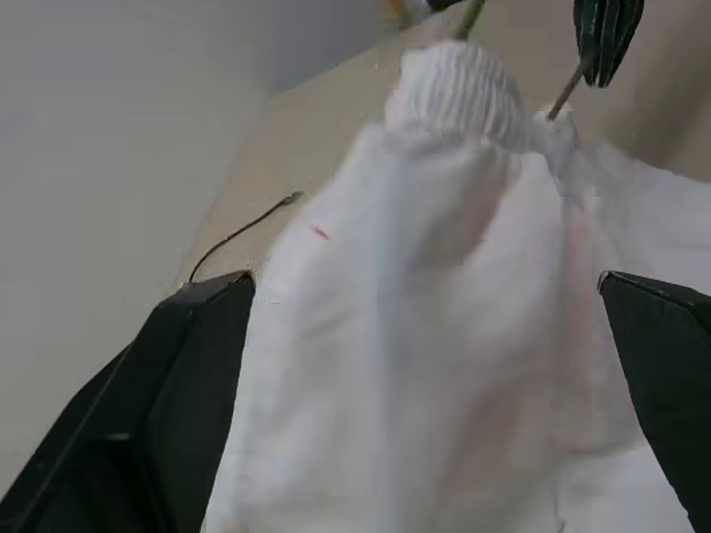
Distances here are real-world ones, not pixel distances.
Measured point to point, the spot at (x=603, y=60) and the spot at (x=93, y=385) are 13 in apart.
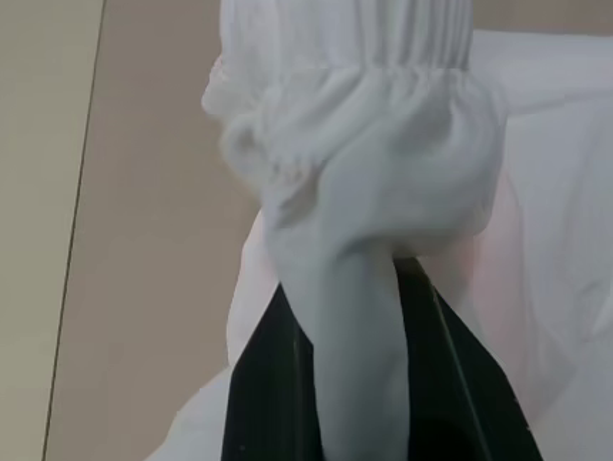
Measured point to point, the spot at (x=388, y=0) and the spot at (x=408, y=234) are 1 in apart.
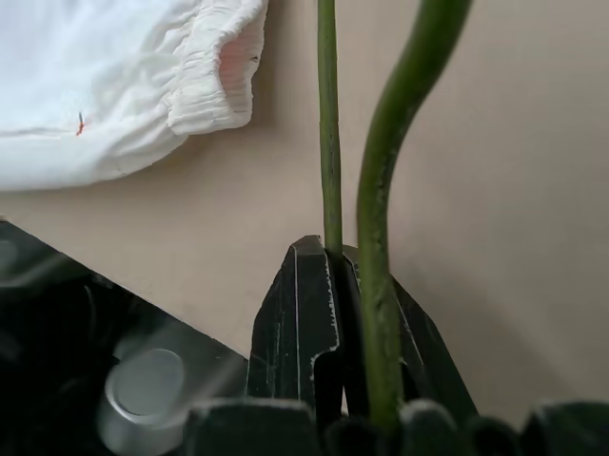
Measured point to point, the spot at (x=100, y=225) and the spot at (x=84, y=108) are 2 in apart.
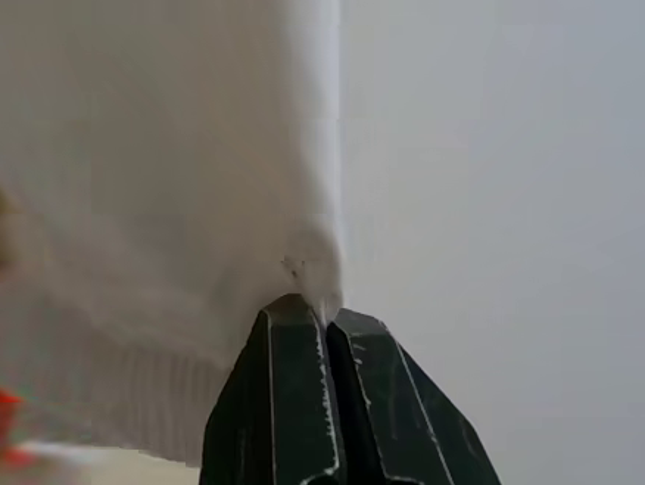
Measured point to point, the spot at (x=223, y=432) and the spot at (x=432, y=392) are 1 in apart.
